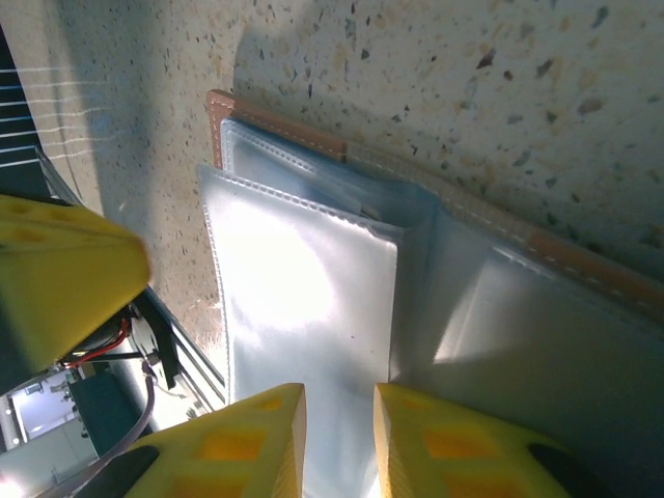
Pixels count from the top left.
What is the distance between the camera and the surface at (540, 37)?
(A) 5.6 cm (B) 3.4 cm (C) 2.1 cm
A
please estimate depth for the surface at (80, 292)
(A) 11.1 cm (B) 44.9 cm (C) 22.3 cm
A
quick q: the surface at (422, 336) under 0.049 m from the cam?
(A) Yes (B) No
B
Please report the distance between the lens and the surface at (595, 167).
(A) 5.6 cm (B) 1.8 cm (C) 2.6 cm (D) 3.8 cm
A
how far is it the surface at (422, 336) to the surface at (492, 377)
1.5 cm.
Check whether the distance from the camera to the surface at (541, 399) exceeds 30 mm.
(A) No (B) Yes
B
